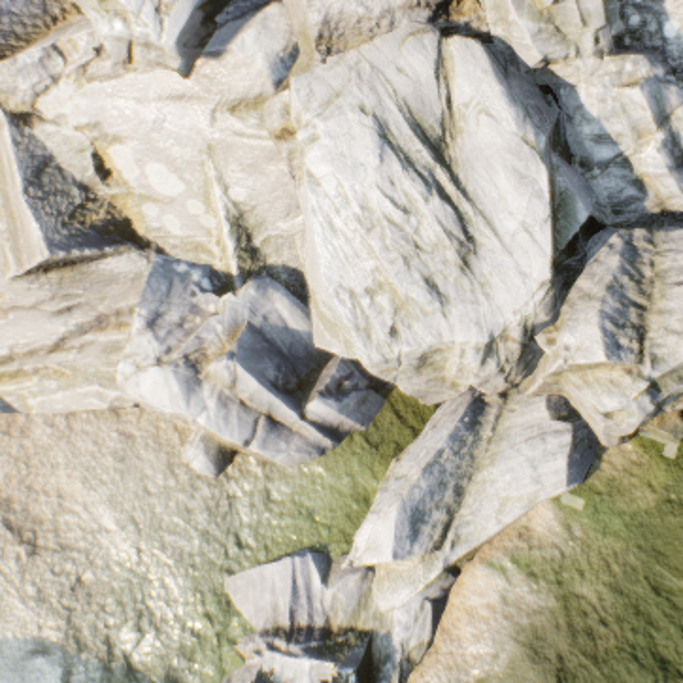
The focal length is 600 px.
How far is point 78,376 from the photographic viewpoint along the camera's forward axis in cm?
1458

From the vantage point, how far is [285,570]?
1265 centimetres

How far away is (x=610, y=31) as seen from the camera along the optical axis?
8.95 m

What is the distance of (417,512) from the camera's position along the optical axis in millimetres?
11501

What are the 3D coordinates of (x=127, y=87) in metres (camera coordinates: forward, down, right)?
(11.78, -4.92, -4.04)

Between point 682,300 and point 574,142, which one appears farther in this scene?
point 574,142

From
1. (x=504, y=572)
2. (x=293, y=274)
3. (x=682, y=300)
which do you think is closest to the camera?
(x=682, y=300)

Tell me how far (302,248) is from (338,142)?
8.39 ft

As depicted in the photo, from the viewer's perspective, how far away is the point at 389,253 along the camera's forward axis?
10.5 metres

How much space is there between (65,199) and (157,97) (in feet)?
9.32

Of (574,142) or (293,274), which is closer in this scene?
(574,142)

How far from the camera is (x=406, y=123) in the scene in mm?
10144

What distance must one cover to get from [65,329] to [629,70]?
40.9 ft

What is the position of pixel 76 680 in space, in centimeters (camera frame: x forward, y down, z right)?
(1350, 609, -471)

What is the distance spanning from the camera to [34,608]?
14070 mm

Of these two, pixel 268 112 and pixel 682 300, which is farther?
pixel 268 112

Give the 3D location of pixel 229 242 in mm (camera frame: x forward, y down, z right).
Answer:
(12560, -2073, -2181)

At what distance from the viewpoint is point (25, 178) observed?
12.8 meters

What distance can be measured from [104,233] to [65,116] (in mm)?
2370

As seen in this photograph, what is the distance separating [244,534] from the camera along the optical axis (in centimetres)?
1326

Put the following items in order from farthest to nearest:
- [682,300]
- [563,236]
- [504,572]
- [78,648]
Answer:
[78,648] > [504,572] > [563,236] > [682,300]

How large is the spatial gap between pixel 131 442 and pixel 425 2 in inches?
429

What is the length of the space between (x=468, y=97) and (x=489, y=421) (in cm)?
616
